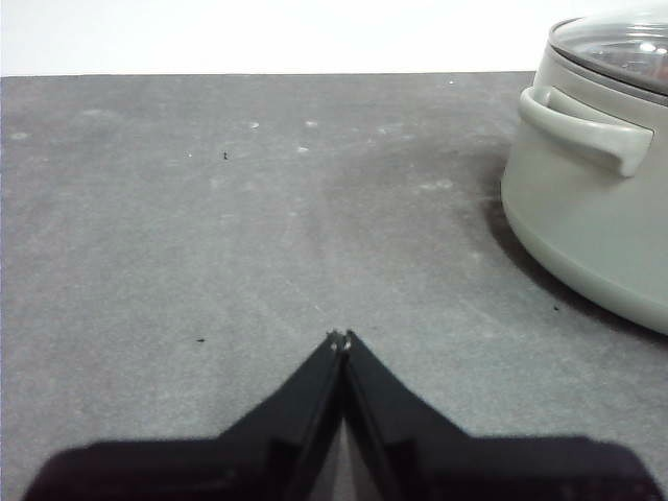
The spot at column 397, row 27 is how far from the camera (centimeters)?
69.1cm

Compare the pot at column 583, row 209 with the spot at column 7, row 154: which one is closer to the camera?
the pot at column 583, row 209

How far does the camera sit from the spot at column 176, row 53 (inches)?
25.8in

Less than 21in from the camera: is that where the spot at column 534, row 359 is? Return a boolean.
true

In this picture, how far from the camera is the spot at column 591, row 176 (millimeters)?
253mm

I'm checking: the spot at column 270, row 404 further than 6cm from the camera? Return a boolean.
true

